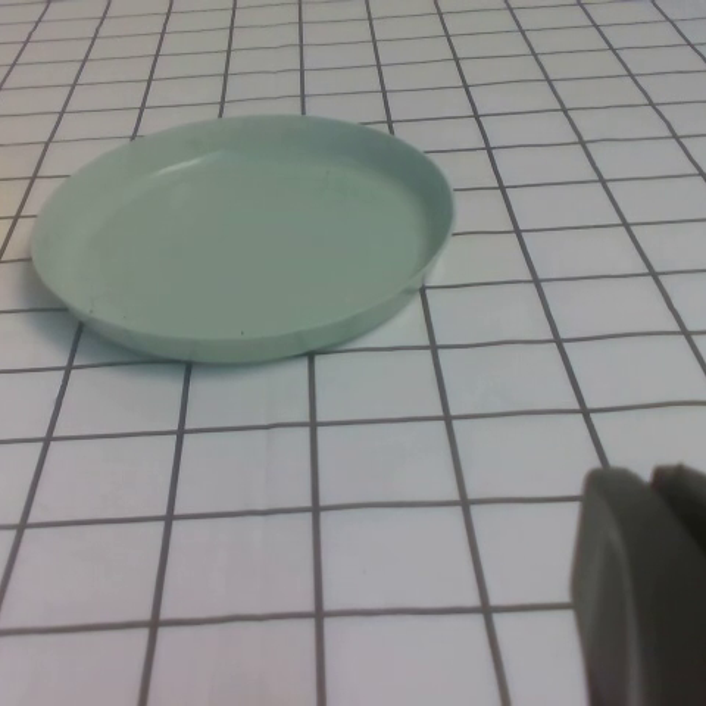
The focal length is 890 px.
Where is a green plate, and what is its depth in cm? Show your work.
Pixel: (234, 239)
Edges: (33, 239), (446, 239)
Span in the image = 446 - 33 = 413 px
Physical span ≈ 18.1 cm
Distance = focal length · physical span / span in the image = 890 · 18.1 / 413 = 39.0 cm
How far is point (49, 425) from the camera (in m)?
0.33
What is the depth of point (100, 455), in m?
0.31
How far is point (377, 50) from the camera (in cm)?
59.1
